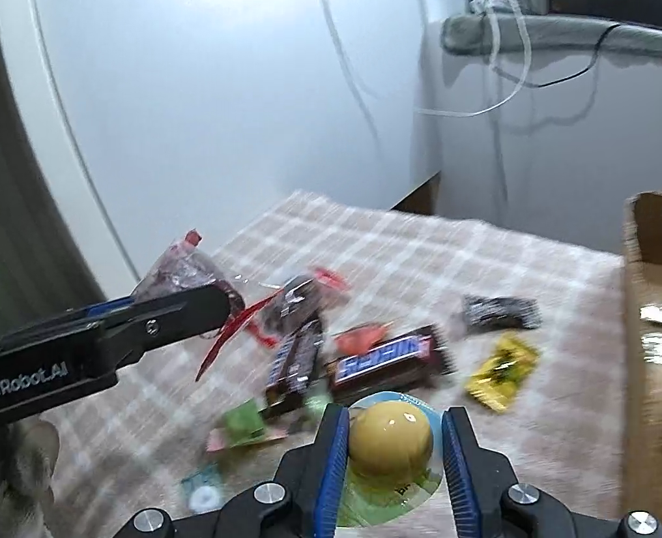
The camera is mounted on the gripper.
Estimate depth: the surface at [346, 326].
282 mm
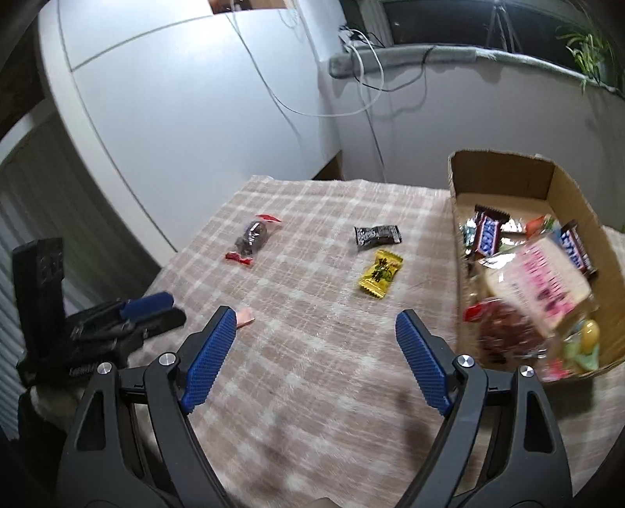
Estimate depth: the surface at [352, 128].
690 mm
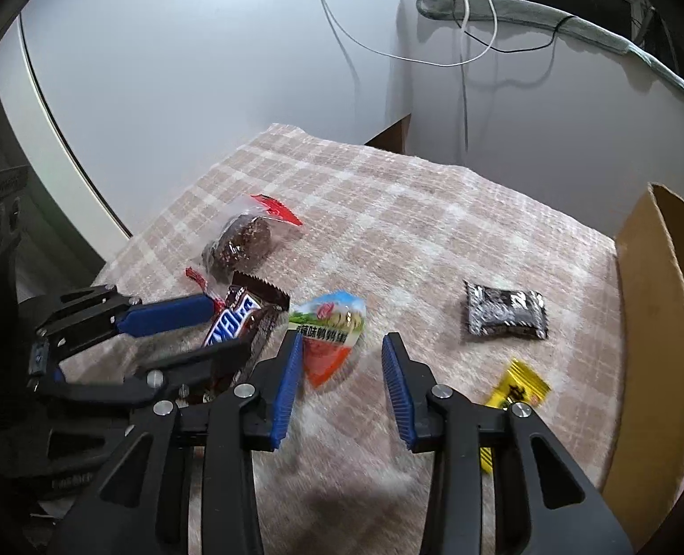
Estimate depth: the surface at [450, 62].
395 mm
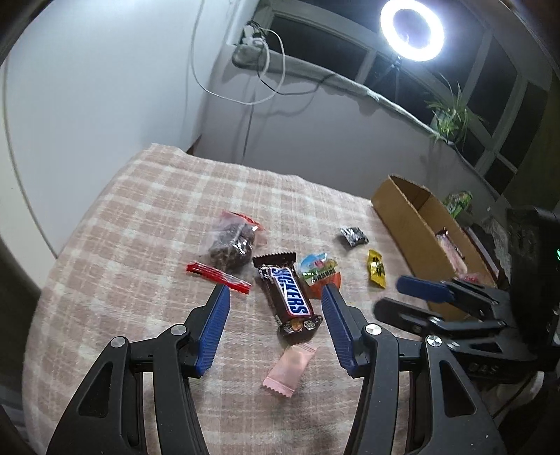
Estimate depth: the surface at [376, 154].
678 mm
